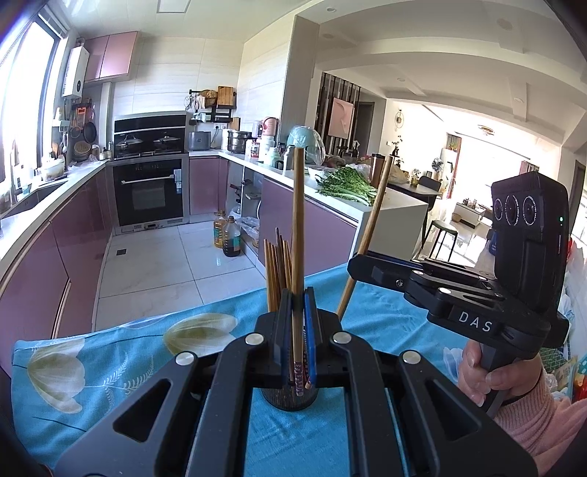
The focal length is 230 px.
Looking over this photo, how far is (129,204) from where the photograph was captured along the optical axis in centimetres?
176.8

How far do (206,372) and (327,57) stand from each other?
340.5 centimetres

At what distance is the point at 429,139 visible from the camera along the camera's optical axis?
4.539 meters

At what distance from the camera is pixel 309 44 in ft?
4.679

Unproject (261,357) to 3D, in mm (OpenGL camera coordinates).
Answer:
(-12, -42, -70)

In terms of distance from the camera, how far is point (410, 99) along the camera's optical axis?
11.167 ft

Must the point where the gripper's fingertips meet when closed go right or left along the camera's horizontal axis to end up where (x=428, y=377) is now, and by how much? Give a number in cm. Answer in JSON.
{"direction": "right", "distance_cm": 4.2}

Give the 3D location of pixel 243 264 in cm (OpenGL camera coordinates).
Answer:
(-42.4, -21.7, -177.0)

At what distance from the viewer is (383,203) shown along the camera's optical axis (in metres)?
0.909

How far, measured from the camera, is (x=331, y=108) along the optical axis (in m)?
3.227

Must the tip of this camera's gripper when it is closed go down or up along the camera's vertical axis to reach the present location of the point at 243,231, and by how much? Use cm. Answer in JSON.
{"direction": "up", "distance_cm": 8.2}

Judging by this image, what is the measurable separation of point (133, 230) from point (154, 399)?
246.9 cm

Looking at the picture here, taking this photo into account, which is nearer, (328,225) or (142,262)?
(328,225)

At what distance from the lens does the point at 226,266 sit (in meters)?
1.710

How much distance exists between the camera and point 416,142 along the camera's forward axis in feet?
14.488

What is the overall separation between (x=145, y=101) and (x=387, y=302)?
112.13 inches

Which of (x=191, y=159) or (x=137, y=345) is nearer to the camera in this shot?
(x=137, y=345)

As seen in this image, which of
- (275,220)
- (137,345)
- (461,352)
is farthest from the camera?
(275,220)

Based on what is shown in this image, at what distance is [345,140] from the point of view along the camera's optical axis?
3.672 m

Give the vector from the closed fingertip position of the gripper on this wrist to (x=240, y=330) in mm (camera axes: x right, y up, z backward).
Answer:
(-93, -120, -216)

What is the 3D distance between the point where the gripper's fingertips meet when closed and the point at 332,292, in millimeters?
359

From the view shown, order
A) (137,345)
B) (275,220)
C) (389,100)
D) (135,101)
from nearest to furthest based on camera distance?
(137,345) < (275,220) < (135,101) < (389,100)

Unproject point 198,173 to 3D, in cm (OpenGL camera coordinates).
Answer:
(-98.8, 64.9, -207.1)

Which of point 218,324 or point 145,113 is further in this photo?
point 145,113

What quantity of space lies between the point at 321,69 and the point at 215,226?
9.308 feet

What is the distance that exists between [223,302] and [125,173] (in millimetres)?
2063

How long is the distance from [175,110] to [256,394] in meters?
2.780
